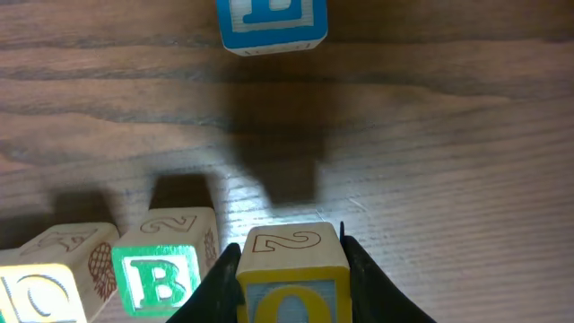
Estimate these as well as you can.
<question>Give me the range from the camera to pixel (274, 26).
1: 14.5 cm
2: 4.5 cm
3: 25.9 cm
4: 8.1 cm</question>
<answer>4</answer>
<question>Give me the range from the camera to pixel (378, 248).
1: 25.3 cm
2: 13.4 cm</question>
<answer>2</answer>
<question>Give me the range from the camera to pixel (67, 266).
1: 5.0 cm
2: 10.2 cm</question>
<answer>2</answer>
<question>Give me the range from the camera to pixel (382, 28).
1: 21.7 cm
2: 11.0 cm</question>
<answer>2</answer>
<question>Give me the range from the camera to pixel (469, 196).
1: 88.3 cm
2: 12.8 cm
3: 46.4 cm
4: 24.3 cm</question>
<answer>2</answer>
<question>Give me the range from the camera to pixel (369, 265).
1: 4.6 cm
2: 11.7 cm
3: 7.3 cm
4: 2.9 cm</question>
<answer>3</answer>
<question>How far apart are pixel (382, 28) and pixel (378, 248) in real space, point to point?
1: 6.7 cm
2: 3.4 cm
3: 9.5 cm
4: 4.7 cm</question>
<answer>3</answer>
<question>what depth is pixel (352, 91) at
1: 11.6 cm
2: 22.8 cm</question>
<answer>1</answer>
